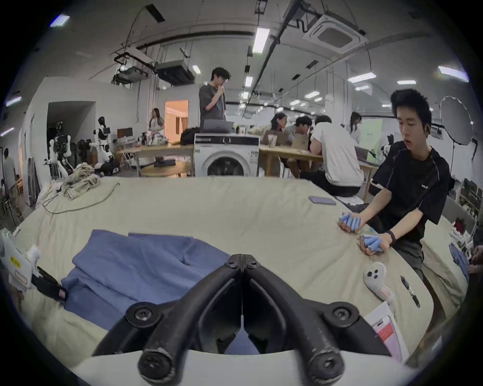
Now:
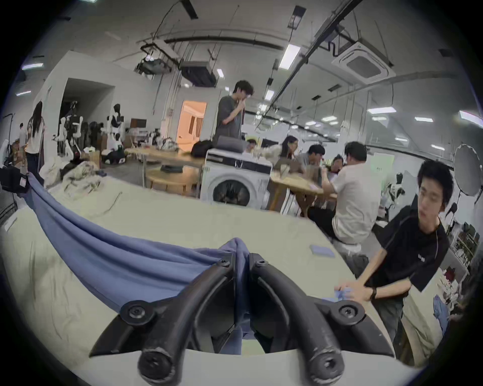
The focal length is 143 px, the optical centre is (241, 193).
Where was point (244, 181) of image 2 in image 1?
[235, 155]
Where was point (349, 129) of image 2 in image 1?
[333, 102]
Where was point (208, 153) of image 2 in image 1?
[196, 136]
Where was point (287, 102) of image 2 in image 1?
[268, 86]
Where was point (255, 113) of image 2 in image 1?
[238, 102]
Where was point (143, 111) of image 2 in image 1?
[127, 121]
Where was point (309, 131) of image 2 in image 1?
[296, 111]
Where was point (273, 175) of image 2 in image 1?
[262, 147]
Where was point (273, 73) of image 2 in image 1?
[248, 60]
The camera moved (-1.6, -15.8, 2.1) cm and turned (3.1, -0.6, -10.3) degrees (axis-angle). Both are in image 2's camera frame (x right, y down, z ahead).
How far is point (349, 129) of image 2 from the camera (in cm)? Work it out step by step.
Same point in image 1: (333, 102)
Lens distortion: too large to triangulate
Depth by eye ≈ 452.5 cm
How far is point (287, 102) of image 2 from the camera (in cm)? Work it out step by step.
Same point in image 1: (268, 86)
Lens distortion: too large to triangulate
Depth by eye ≈ 660.5 cm
